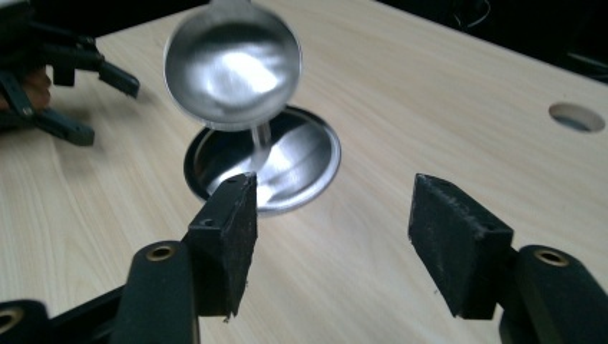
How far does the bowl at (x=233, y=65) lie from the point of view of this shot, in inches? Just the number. 9.2
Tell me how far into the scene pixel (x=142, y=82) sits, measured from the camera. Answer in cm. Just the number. 39.5
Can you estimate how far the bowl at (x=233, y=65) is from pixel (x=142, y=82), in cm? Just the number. 22.4
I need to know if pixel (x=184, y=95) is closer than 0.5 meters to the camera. Yes.
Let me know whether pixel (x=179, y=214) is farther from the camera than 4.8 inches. Yes.
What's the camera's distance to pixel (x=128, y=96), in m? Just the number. 0.376
